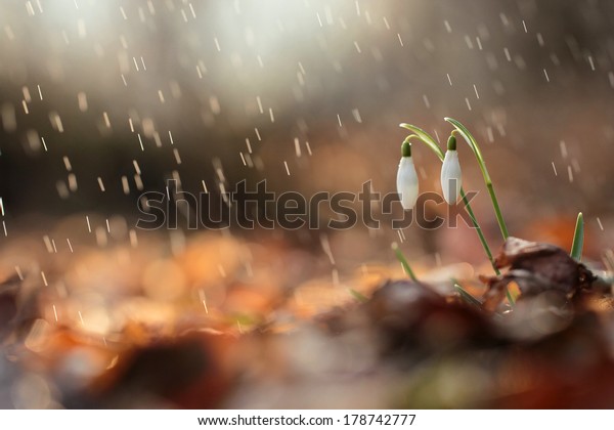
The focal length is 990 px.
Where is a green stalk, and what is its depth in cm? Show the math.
Position in the image: (483, 170)
Endpoints: (451, 118), (509, 234)
Apparent span = √((509 − 451)² + (234 − 118)²) = 130 px
True span ≈ 4.5 cm
Depth = focal length × true span ÷ apparent span = 990 × 4.5 ÷ 130 = 34.3 cm
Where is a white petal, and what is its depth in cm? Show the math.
Position in the image: (450, 177)
Endpoints: (450, 151), (450, 204)
Apparent span = 204 − 151 = 53 px
True span ≈ 1.8 cm
Depth = focal length × true span ÷ apparent span = 990 × 1.8 ÷ 53 = 33.6 cm
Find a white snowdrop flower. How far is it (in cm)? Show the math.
Position in the image: (407, 178)
Endpoints: (405, 141), (407, 210)
Apparent span = √((407 − 405)² + (210 − 141)²) = 69 px
True span ≈ 2.4 cm
Depth = focal length × true span ÷ apparent span = 990 × 2.4 ÷ 69 = 34.4 cm
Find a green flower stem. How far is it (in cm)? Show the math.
Position in the image: (465, 201)
Endpoints: (405, 123), (514, 301)
Apparent span = √((514 − 405)² + (301 − 123)²) = 209 px
True span ≈ 7.5 cm
Depth = focal length × true span ÷ apparent span = 990 × 7.5 ÷ 209 = 35.5 cm
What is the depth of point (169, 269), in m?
0.442
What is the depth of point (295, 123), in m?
0.508
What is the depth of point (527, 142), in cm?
49.3
